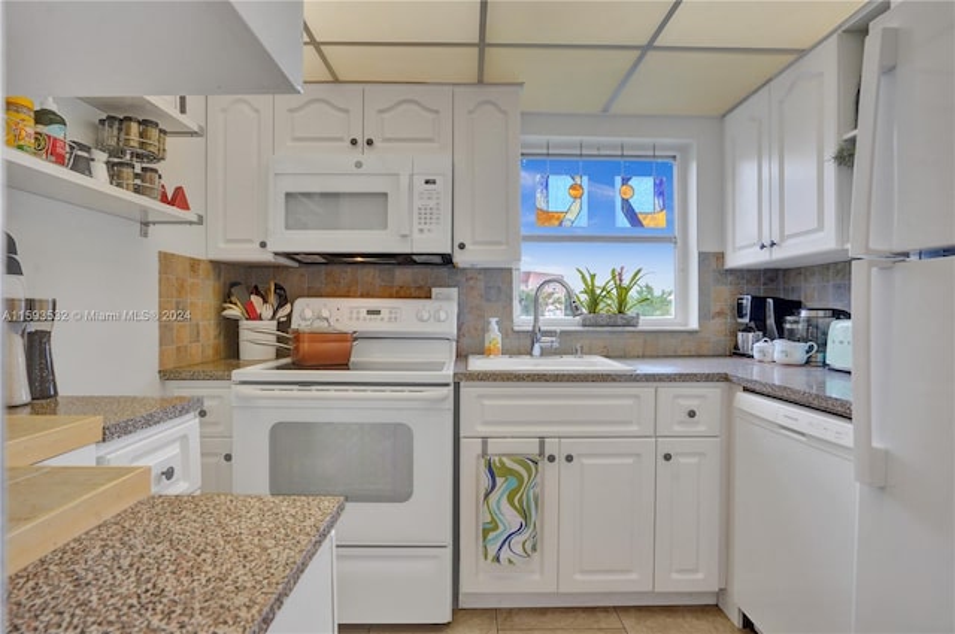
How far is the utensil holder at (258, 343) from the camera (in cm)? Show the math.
Edges: (258, 320), (258, 361)
True span ~ 17.5 cm
Span in pixels = 361 - 320 = 41 px
Focal length ~ 520 px
Depth = focal length * true span / span in pixels = 520 * 17.5 / 41 = 222.0 cm
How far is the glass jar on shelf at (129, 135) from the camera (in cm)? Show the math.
Edges: (131, 116), (128, 150)
True span ~ 9.7 cm
Span in pixels = sqrt((131 - 128)**2 + (150 - 116)**2) = 34 px
Depth = focal length * true span / span in pixels = 520 * 9.7 / 34 = 148.4 cm
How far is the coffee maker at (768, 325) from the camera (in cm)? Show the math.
Edges: (736, 308), (802, 308)
True span ~ 29.9 cm
Span in pixels = 802 - 736 = 66 px
Depth = focal length * true span / span in pixels = 520 * 29.9 / 66 = 235.6 cm
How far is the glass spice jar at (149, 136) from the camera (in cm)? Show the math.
Edges: (150, 120), (149, 155)
True span ~ 10.4 cm
Span in pixels = sqrt((150 - 149)**2 + (155 - 120)**2) = 35 px
Depth = focal length * true span / span in pixels = 520 * 10.4 / 35 = 154.5 cm
